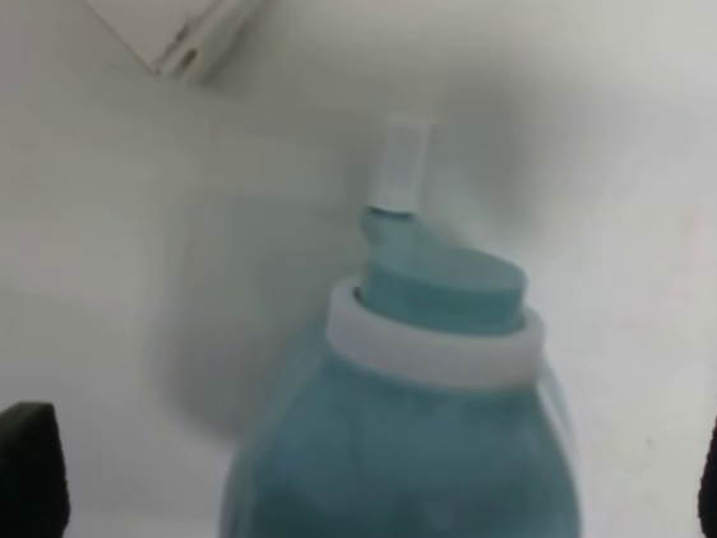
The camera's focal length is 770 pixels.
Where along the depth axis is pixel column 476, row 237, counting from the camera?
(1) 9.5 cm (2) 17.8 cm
2
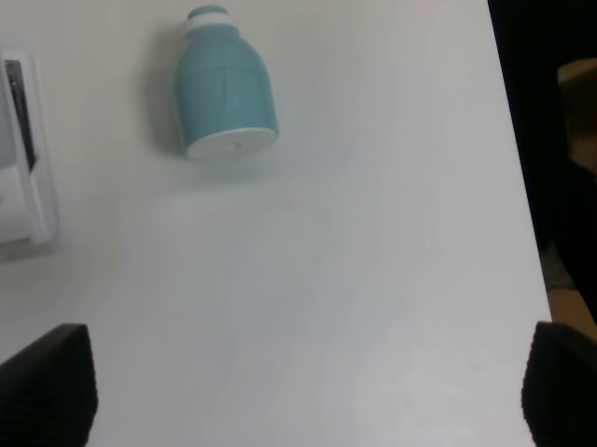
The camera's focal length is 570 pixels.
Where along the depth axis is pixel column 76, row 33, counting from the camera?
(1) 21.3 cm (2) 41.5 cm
2
